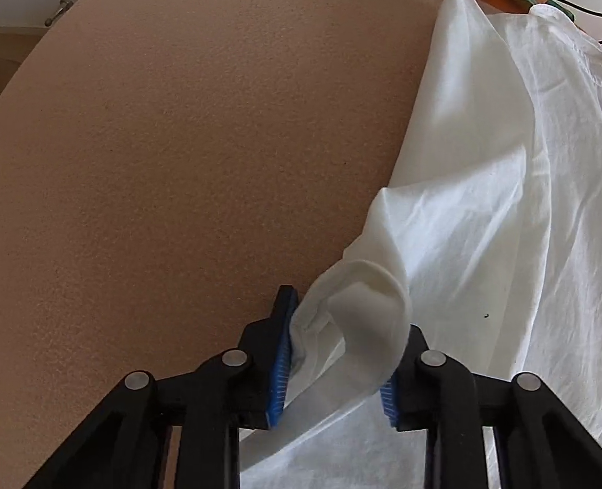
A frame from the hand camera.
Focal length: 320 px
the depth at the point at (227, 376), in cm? 7.4cm
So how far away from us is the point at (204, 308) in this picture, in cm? 12.7cm
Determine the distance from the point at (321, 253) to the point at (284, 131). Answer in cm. 5.9cm
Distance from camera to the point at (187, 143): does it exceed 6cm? yep
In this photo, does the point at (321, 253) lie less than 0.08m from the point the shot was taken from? nope
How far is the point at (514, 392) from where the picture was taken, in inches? 2.4in
